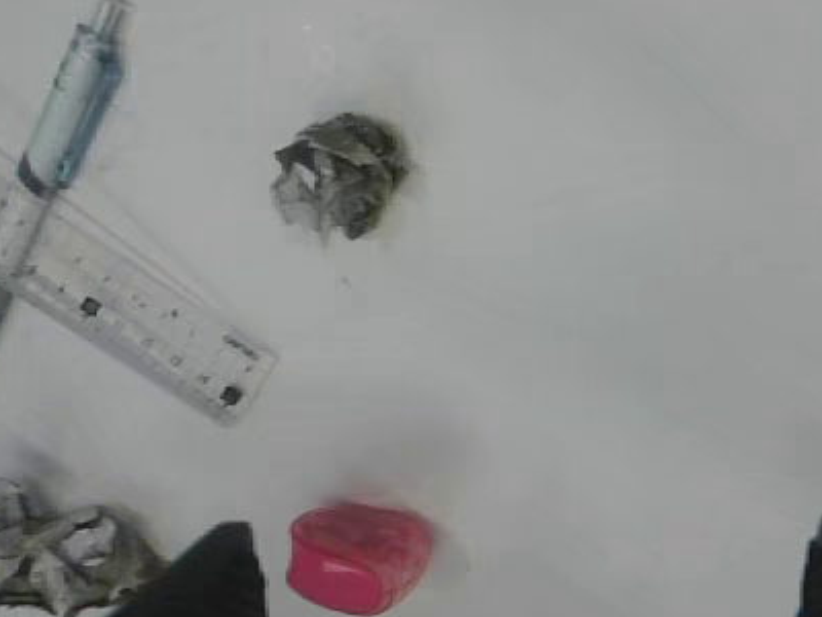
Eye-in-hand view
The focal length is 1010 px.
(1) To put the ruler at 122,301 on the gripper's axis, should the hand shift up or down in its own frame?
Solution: down
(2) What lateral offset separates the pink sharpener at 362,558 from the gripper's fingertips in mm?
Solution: 44 to the left
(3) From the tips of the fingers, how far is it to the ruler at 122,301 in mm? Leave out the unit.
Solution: 235
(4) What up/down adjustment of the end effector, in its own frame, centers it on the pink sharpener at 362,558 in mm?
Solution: 103 down
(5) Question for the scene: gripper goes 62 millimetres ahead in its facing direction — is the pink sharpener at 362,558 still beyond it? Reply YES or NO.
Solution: YES
